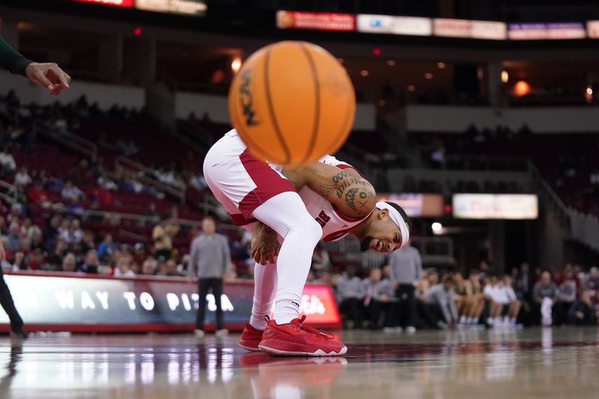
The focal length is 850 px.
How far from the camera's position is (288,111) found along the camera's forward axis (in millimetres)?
3816

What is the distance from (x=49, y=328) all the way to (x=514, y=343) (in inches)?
269

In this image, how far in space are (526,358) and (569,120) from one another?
1330 inches

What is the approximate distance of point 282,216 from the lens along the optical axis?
178 inches

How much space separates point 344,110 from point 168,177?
2081 centimetres

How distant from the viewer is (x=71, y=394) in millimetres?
2545

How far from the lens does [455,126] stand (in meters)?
35.6

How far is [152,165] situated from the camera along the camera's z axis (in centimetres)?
2516

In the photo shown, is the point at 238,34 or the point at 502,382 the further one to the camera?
the point at 238,34

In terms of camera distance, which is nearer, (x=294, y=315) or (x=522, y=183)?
(x=294, y=315)

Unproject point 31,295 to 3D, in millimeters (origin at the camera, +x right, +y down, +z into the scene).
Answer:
(-3497, 1252, 11047)

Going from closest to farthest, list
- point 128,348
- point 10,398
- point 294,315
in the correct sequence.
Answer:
point 10,398 < point 294,315 < point 128,348

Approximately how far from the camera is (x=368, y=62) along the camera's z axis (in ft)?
119

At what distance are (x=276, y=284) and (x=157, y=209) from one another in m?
16.8

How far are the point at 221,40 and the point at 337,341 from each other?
28192 mm

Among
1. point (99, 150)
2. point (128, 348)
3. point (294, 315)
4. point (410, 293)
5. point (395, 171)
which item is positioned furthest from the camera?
point (395, 171)

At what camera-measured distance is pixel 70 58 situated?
33.4 metres

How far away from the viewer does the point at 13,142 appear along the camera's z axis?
71.9ft

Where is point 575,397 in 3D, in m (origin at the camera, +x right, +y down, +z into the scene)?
(0.75, 0.54, 2.29)

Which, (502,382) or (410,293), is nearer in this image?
(502,382)

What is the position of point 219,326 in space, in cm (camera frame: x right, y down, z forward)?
(-112, 176, 1174)

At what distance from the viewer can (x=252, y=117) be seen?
391 cm

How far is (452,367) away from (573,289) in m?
19.3
